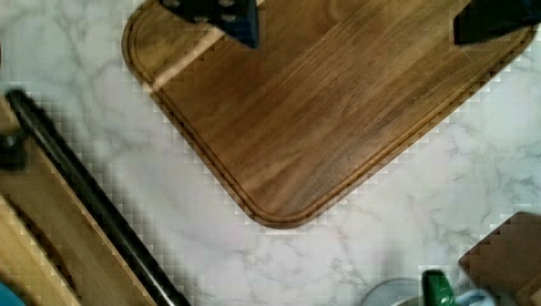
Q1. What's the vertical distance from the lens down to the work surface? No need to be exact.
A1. 44 centimeters

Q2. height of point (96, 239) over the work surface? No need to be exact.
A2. 4 centimeters

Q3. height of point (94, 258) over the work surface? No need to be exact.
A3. 6 centimeters

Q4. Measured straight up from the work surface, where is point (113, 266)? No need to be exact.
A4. 4 centimeters

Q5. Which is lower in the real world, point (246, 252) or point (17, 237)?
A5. Point (246, 252)

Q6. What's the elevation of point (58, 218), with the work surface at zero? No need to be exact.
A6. 7 centimeters

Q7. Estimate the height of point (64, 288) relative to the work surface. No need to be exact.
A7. 13 centimeters

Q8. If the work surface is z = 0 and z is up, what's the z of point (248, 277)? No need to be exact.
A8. 0 centimeters

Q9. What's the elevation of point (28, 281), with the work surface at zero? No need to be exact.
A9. 13 centimeters

